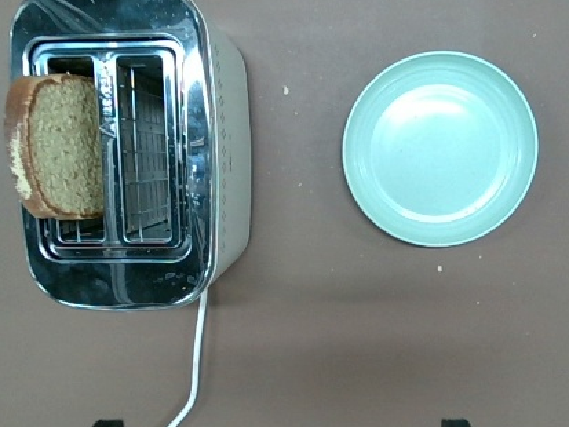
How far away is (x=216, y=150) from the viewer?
412mm

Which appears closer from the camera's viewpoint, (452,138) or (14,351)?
(452,138)

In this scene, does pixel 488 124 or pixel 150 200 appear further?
pixel 488 124

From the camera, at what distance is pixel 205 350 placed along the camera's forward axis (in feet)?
2.003

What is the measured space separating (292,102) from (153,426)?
1.329 ft

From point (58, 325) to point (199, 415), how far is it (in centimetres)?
19.2

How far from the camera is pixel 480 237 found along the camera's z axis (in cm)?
56.7

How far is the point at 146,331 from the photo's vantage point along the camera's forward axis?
0.615 meters

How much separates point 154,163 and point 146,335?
0.822 ft

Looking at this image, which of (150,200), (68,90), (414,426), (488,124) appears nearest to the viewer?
(68,90)

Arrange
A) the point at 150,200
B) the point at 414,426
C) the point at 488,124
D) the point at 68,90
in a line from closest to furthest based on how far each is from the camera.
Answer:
the point at 68,90, the point at 150,200, the point at 488,124, the point at 414,426

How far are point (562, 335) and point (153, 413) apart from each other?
475 millimetres

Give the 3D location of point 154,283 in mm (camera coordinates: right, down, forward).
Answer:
(-99, 54, 416)

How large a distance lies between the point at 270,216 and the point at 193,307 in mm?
136

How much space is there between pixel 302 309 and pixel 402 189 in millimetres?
173

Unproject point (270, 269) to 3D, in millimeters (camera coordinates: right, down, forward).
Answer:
(-15, 62, 593)

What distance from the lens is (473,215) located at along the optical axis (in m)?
0.553

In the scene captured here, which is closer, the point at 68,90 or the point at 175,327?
the point at 68,90

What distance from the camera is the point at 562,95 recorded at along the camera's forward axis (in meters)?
0.543

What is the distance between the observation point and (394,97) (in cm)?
55.1

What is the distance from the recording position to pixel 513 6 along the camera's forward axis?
0.539m

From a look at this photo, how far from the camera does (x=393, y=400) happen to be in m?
0.596

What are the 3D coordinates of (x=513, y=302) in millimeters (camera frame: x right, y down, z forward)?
(252, 98, 570)
